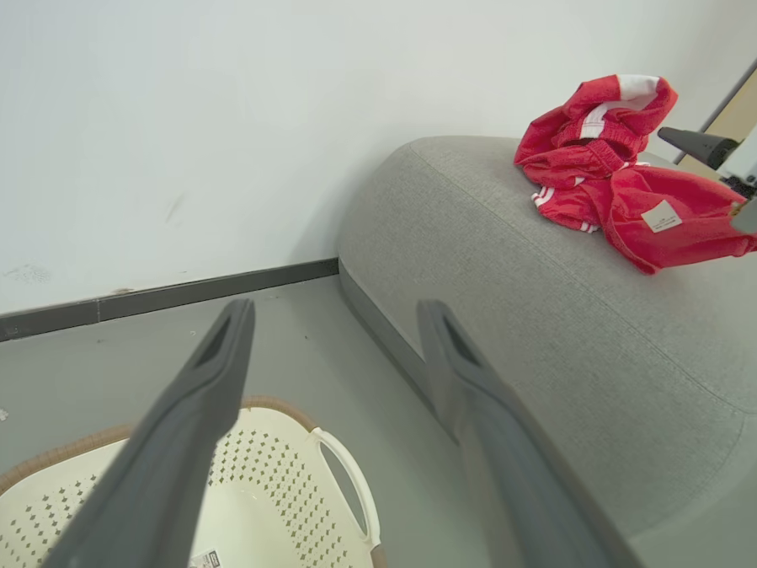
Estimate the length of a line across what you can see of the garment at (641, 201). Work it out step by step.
Physical size ≈ 20.4 cm
Opposite edges: (570, 99), (685, 264)
Size in the image = √((685 - 570)² + (264 - 99)²) = 201 px
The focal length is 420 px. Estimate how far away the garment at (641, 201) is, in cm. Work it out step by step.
Distance = focal length × physical size / size in the image = 420 × 20.4 / 201 = 42.6 cm
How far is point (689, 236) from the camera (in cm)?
38.1
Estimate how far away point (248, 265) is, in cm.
68.3
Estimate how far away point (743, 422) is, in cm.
35.2
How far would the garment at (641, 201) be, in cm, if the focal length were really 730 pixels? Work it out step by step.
Distance = focal length × physical size / size in the image = 730 × 20.4 / 201 = 74.1 cm
